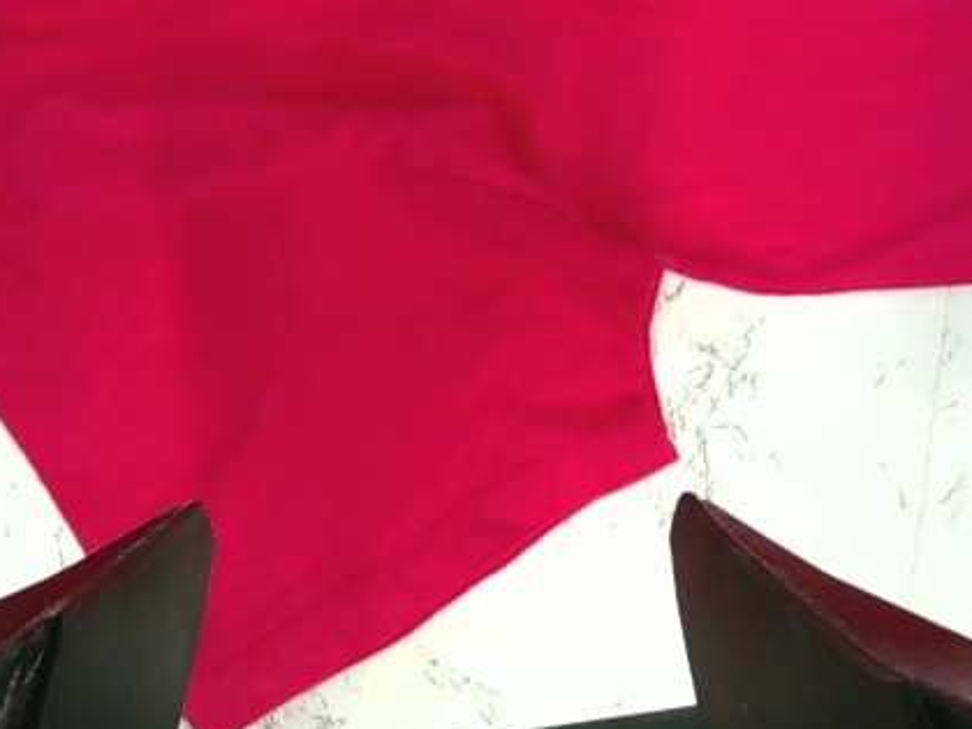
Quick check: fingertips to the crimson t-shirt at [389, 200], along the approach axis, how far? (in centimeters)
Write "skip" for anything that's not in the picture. About 14.5 centimeters
